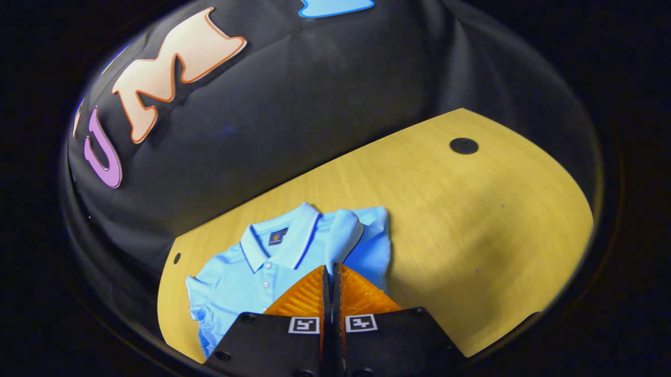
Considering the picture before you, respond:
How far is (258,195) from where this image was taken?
40.7 cm

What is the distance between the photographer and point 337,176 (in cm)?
33.8

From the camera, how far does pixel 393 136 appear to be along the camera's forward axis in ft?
1.19

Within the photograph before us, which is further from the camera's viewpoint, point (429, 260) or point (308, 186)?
point (308, 186)

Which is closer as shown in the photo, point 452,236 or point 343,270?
point 343,270

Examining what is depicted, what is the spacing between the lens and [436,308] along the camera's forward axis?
121 millimetres

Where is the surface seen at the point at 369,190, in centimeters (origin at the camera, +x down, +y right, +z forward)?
(0.4, 5.4, 27.9)

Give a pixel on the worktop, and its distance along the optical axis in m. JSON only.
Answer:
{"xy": [476, 217], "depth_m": 0.170}

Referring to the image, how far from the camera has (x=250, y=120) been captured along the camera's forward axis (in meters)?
0.29

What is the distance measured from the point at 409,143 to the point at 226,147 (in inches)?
14.39

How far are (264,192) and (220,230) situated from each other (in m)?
0.16

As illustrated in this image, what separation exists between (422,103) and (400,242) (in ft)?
1.20

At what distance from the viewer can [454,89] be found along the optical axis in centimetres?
33.9

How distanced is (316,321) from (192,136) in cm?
39.8

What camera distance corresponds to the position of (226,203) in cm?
39.8

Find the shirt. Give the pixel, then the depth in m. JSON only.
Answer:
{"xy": [240, 274], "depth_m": 0.236}

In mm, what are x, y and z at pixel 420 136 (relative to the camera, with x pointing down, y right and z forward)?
(-121, 176, 326)

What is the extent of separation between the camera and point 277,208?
342mm

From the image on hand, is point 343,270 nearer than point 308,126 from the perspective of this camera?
Yes
